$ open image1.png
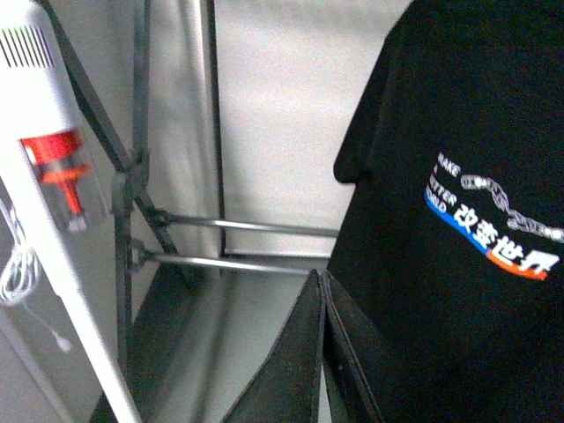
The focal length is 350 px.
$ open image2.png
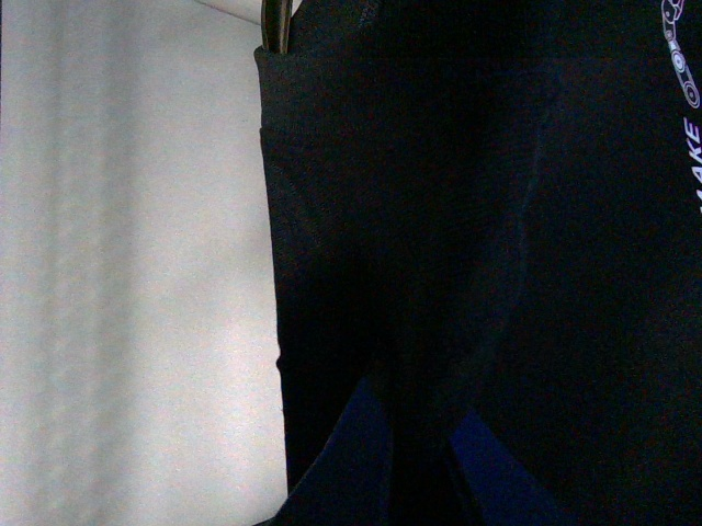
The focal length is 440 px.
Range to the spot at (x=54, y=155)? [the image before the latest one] 48.6 cm or so.
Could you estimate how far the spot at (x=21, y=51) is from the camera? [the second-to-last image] It's roughly 42.1 cm from the lens.
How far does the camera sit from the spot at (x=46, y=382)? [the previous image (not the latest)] 74.1 cm.
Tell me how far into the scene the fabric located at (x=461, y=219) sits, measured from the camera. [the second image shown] That's 7.6 cm.
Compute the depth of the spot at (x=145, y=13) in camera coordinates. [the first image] 78.1 cm from the camera.
